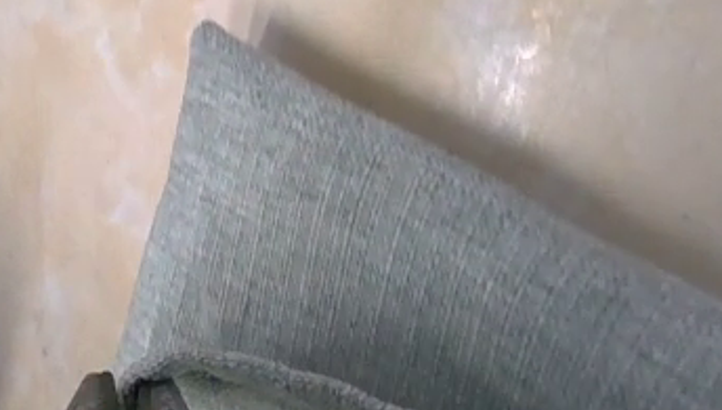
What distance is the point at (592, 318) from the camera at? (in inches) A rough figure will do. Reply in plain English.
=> The point at (592, 318) has a depth from the camera of 5 in.
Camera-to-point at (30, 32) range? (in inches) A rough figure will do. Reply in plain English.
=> In this image, the depth of the point at (30, 32) is roughly 9 in.
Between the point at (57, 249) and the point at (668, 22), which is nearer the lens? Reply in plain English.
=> Of the point at (668, 22) and the point at (57, 249), nearest the camera position is the point at (668, 22).
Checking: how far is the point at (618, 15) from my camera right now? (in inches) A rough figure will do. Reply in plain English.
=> The camera is separated from the point at (618, 15) by 5 in.
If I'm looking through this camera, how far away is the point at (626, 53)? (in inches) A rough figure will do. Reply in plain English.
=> Seen from the camera, the point at (626, 53) lies at a depth of 5 in.
